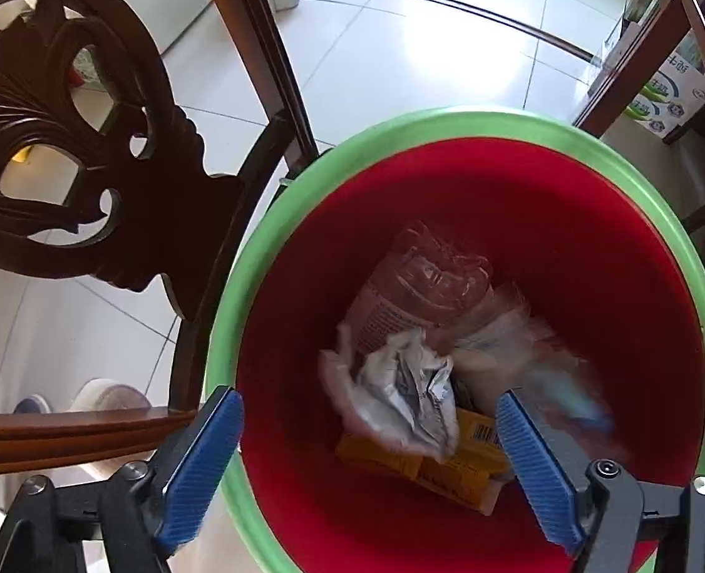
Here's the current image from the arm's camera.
what is the distance from camera to point column 405, row 46 minus the distance to point column 250, row 245
I need it in cm. Roughly is fine. Digits only. -> 84
Quick check: how far is point column 174, row 516 from point column 300, row 198? I need it in cm. Roughly is fine. Digits only. -> 12
What's the camera depth reading for point column 300, row 198? I need it in cm. Roughly is fine. Digits only. -> 14
How far apart, point to point, are point column 82, row 212 and point column 250, row 245? I need it in cm. Roughly is fine. Digits only. -> 12
Tell me if point column 452, row 163 is beyond 40 centimeters from the camera. Yes or no? -> no
